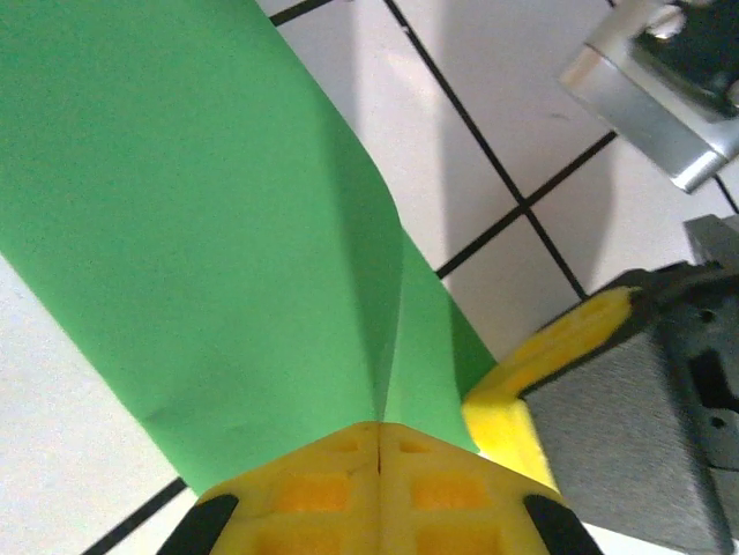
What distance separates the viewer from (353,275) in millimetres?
147

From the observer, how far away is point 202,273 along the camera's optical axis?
13.3 centimetres

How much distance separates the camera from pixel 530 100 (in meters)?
0.179

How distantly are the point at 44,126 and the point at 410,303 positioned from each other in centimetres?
11.8

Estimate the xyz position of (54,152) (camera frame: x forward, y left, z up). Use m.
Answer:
(0.124, 0.086, 0.035)

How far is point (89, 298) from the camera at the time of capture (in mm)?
123

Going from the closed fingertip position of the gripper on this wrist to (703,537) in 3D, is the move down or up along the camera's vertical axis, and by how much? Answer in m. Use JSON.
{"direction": "down", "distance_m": 0.024}

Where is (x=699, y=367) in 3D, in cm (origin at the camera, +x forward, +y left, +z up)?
(10.4, -7.6, -2.0)

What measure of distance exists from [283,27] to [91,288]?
0.101 meters

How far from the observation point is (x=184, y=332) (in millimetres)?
129

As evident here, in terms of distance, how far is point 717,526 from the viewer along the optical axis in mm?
103

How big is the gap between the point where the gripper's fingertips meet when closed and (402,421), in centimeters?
5.5

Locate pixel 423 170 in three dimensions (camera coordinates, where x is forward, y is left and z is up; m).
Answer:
(0.160, -0.020, 0.038)

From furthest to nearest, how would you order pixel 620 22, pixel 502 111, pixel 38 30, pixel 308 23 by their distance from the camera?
pixel 502 111 > pixel 308 23 > pixel 38 30 > pixel 620 22

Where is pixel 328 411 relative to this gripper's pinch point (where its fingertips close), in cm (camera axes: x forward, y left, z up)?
(4.6, 1.3, -0.6)

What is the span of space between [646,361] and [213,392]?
4.34 inches

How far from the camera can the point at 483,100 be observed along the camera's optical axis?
172 mm

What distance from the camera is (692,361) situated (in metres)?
0.104

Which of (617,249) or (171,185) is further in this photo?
(617,249)

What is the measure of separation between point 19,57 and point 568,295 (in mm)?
191

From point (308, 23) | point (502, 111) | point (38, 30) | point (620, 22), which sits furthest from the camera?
point (502, 111)

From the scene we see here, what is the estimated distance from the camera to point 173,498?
0.406ft

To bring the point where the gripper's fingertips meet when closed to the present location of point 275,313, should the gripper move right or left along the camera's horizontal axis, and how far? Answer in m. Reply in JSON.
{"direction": "left", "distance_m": 0.029}

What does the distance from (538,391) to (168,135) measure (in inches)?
4.93

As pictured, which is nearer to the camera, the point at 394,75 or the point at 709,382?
the point at 709,382

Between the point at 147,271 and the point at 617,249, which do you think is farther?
the point at 617,249
